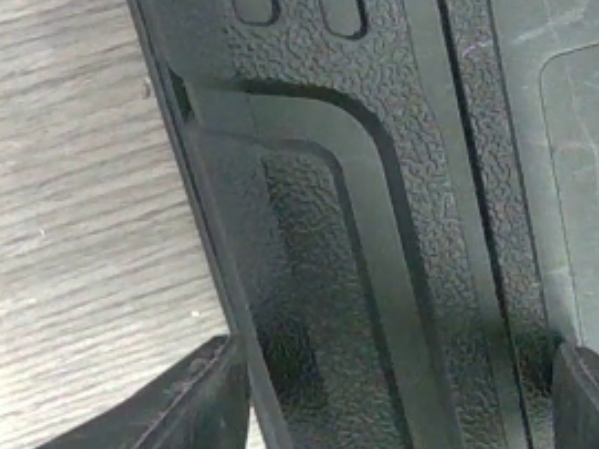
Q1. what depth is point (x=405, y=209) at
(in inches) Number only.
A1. 5.2

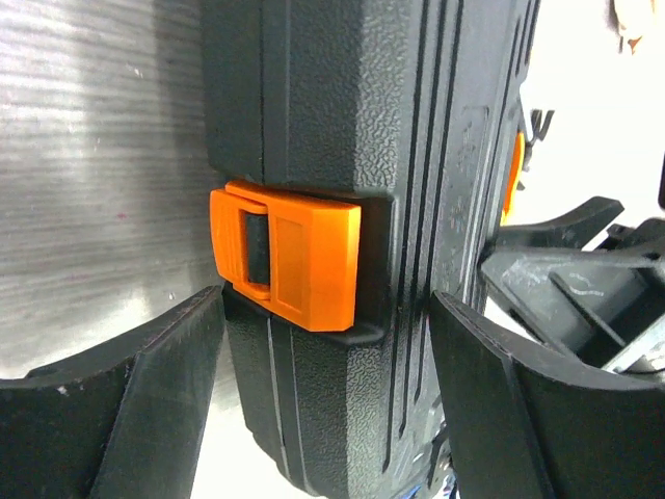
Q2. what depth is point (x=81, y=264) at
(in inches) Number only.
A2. 5.3

